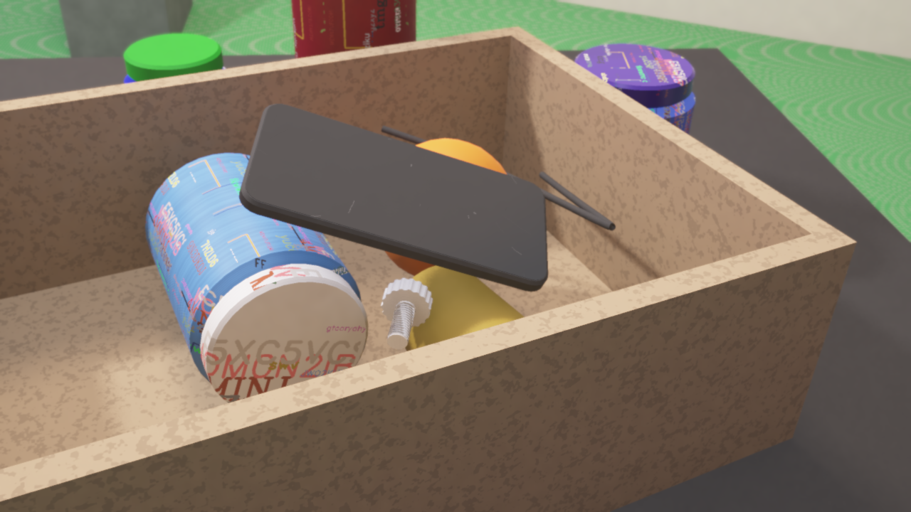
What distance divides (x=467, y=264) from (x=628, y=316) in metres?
0.096

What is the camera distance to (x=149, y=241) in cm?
50.7

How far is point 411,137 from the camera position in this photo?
54.7 cm

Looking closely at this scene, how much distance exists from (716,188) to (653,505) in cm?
15.9

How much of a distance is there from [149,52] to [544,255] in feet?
1.044

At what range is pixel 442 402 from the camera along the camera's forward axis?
328mm

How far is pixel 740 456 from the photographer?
1.471ft

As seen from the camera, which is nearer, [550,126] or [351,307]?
[351,307]

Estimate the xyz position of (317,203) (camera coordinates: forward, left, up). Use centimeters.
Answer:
(41.0, 6.3, 2.4)

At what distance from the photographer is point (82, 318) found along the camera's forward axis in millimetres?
523

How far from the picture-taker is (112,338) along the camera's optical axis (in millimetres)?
509

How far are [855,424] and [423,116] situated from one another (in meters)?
0.323

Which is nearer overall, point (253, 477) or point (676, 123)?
point (253, 477)

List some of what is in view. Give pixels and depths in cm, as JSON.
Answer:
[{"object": "phone", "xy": [396, 198], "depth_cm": 43.1}, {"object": "jar", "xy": [250, 285], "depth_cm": 41.5}]

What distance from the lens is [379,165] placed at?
1.450 ft

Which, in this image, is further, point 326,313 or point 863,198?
point 863,198

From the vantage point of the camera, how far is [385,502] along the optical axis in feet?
1.122

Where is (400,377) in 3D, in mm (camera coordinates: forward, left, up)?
(313, 19, -42)
